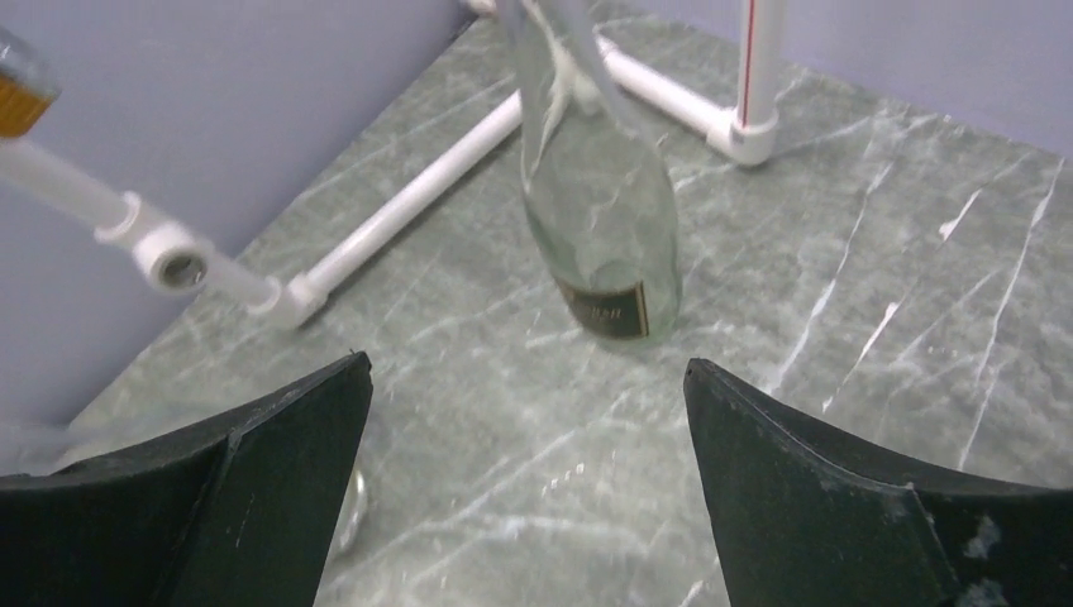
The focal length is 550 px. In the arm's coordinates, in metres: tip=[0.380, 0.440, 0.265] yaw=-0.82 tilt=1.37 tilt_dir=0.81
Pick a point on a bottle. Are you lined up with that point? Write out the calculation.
Bottle: at (597, 192)
Where the gripper would land, going straight down: (641, 499)
Offset right in the image ≈ 0.011 m (as if seen from straight overhead; perspective puts the point's pixel left of the landing spot)
Offset up in the image ≈ 0.111 m
Image right, in the arm's axes = (cos(yaw), sin(yaw)) = (cos(-0.82), sin(-0.82)) = (0.682, -0.731)
Image up, in the arm's axes = (-sin(yaw), cos(yaw)) = (0.731, 0.682)
Move = offset right × image right + offset up × image up = 0.011 × (0.682, -0.731) + 0.111 × (0.731, 0.682) = (0.089, 0.068) m
Goal = tip + move = (0.380, 0.440) + (0.089, 0.068) = (0.469, 0.508) m
Distance to move = √(0.089² + 0.068²) = 0.112 m
Lined up (within 0.02 m)? 0.112 ≥ 0.02, so no
